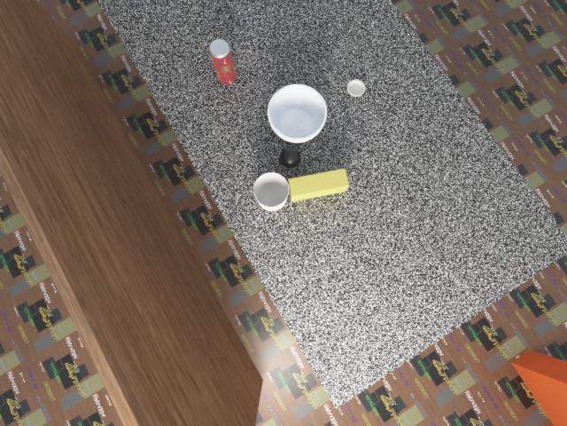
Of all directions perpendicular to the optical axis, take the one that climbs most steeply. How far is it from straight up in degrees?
80

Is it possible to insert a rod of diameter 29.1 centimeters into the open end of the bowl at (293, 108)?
Nope.

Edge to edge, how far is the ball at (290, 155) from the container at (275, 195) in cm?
4.1

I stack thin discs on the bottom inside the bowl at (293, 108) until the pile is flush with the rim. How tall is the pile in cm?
6.9

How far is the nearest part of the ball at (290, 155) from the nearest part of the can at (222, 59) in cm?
25.1

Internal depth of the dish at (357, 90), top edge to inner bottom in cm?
0.8

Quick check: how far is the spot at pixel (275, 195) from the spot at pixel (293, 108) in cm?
25.3

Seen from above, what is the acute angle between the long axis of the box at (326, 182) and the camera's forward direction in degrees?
77

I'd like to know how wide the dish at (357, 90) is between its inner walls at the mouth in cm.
4.4

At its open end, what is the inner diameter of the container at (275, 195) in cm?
8.6

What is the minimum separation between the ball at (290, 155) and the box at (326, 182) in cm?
3.8

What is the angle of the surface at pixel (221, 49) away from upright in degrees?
89

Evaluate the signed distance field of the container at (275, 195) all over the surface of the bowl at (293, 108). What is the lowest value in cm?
9.7

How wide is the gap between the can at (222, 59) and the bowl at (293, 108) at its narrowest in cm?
13.8

